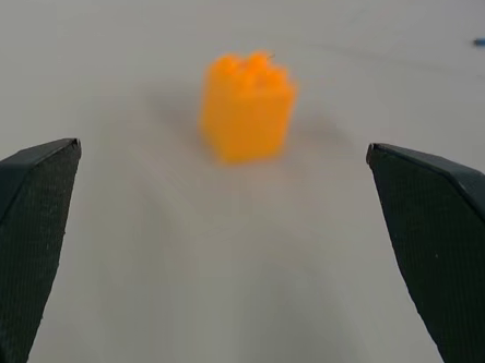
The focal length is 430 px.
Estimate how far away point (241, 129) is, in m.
0.191
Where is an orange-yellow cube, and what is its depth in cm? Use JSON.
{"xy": [248, 92], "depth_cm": 18.7}
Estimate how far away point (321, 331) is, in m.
0.116
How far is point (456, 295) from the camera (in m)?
0.070
